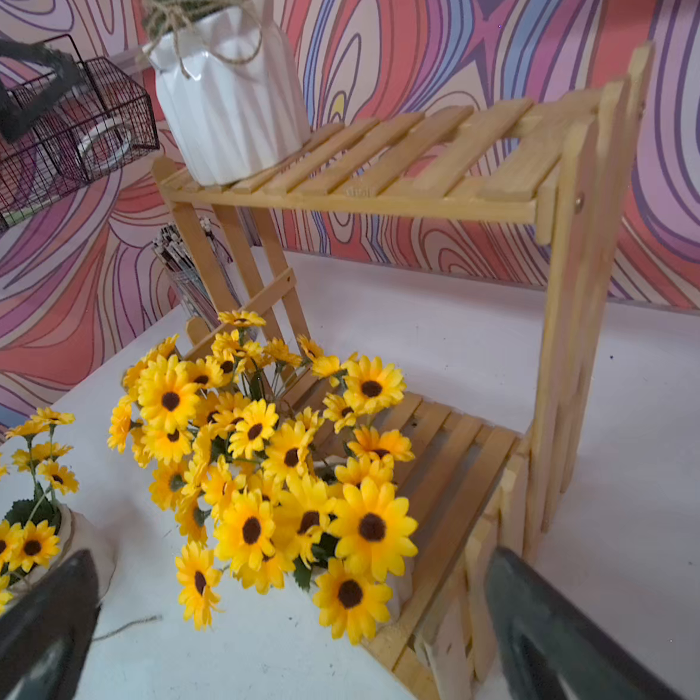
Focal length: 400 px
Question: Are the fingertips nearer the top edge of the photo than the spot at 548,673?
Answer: yes

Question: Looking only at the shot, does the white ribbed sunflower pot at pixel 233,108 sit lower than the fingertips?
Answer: no

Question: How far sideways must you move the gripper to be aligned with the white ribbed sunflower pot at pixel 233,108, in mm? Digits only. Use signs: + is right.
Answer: -39

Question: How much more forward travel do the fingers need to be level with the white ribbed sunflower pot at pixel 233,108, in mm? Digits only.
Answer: 207

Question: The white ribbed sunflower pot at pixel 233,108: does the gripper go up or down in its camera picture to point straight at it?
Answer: up

